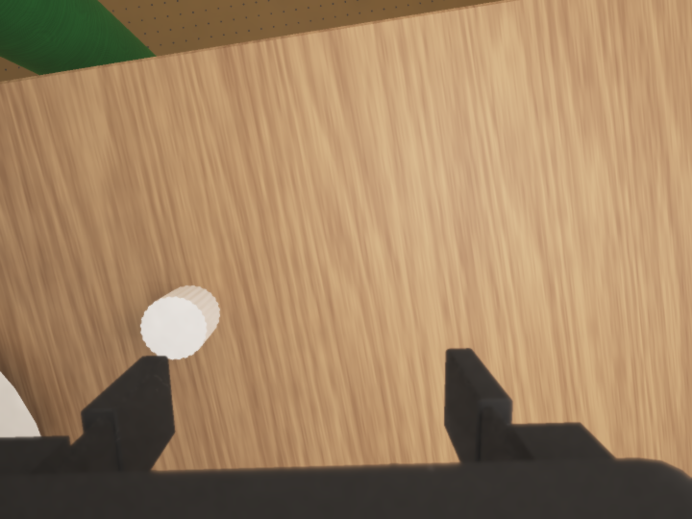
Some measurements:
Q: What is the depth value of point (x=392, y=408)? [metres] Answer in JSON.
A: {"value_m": 0.269}
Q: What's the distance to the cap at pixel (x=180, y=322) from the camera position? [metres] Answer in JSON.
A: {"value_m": 0.221}
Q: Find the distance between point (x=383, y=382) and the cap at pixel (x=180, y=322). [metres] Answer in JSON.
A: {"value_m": 0.122}
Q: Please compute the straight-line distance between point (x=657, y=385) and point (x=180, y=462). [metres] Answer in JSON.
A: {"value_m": 0.298}
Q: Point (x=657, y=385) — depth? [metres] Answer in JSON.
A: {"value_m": 0.279}
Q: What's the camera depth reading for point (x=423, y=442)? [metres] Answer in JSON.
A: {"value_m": 0.273}
